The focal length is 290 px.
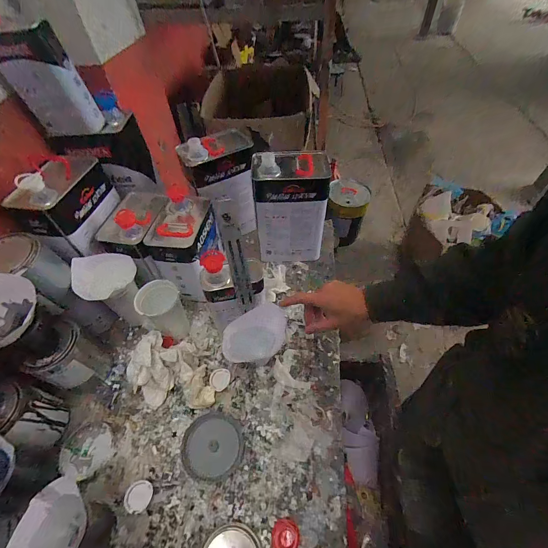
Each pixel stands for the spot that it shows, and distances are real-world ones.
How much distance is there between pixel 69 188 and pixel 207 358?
0.444 metres

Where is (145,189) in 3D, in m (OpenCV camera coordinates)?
(-0.316, -0.207, 0.717)

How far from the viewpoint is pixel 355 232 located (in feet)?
6.080

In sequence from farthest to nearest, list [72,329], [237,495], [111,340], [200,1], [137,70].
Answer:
[137,70], [200,1], [111,340], [72,329], [237,495]

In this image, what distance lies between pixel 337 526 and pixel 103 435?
0.443 metres

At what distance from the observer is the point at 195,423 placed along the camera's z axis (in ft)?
1.768

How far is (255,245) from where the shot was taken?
867 millimetres

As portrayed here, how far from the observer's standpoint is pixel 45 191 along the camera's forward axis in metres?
0.537

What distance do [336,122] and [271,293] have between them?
2364mm

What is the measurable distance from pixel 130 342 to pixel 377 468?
62.0cm

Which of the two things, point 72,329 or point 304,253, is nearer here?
point 72,329

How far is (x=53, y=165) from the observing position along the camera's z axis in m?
0.587

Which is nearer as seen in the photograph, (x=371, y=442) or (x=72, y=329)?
(x=72, y=329)

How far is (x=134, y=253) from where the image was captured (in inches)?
25.28

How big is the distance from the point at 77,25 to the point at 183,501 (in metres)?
0.911

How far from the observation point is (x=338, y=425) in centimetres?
55.3

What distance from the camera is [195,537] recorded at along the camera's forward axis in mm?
458

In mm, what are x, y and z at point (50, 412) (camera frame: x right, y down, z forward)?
(-409, 254, 534)

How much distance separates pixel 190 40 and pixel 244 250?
726 millimetres

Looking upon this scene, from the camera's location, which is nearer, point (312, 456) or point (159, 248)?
point (312, 456)

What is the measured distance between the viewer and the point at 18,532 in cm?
39.4

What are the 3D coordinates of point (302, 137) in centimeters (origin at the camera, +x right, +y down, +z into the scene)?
(10.3, -49.3, 106.0)

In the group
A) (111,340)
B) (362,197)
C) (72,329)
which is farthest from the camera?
(362,197)
